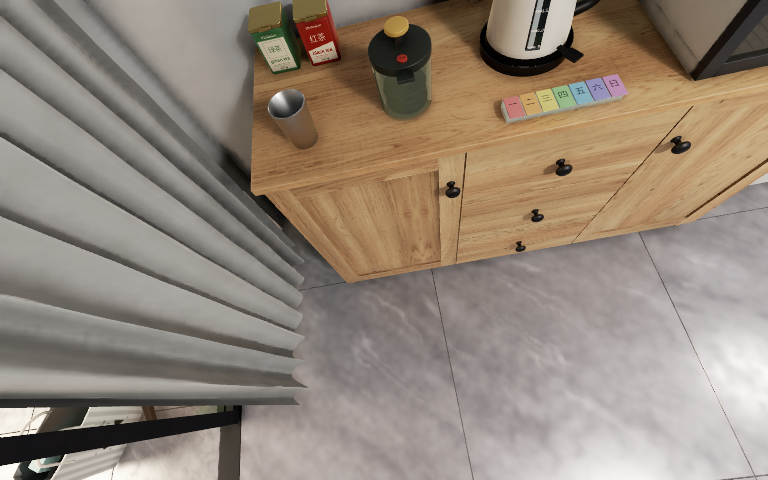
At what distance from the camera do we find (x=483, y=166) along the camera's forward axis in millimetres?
745

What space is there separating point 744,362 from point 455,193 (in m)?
1.171

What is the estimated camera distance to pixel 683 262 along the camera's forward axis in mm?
1263

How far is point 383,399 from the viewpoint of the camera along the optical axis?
1245mm

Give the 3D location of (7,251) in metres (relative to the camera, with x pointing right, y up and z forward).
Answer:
(-0.493, -0.015, 0.455)

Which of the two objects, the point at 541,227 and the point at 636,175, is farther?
the point at 541,227

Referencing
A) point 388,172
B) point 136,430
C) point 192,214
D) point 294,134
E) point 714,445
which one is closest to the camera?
point 294,134

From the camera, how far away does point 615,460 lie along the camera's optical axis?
3.525 ft

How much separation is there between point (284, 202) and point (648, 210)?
3.672ft

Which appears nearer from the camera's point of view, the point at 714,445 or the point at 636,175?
the point at 636,175

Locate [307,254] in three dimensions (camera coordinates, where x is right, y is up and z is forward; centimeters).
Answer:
(-33.4, -6.3, 151.8)

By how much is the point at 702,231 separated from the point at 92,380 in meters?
1.803

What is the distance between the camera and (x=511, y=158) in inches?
28.81

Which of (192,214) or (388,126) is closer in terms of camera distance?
(388,126)

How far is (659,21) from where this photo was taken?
678mm

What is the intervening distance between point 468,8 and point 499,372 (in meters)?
1.103

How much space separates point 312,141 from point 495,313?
0.945 m

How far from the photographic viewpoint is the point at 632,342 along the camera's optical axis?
3.906 feet

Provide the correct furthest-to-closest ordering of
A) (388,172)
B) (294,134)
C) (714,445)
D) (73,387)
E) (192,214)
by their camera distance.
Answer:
(714,445) > (192,214) > (388,172) > (294,134) > (73,387)

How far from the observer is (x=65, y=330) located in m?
0.515

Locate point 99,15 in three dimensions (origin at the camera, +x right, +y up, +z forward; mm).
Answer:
(-617, 487, 753)

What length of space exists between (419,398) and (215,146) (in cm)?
110.3

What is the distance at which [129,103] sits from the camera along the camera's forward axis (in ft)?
2.190
